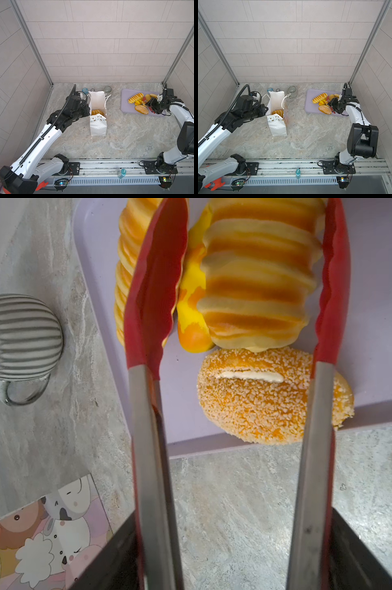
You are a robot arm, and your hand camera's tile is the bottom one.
Q1. In the photo, does the braided loaf at (261,252) appear to the left of the hand? True or false?
A1. false

Q2. How far forward until the jaws are level with the braided loaf at (261,252)? [cm] Leave out the unit.
A2. 8.4

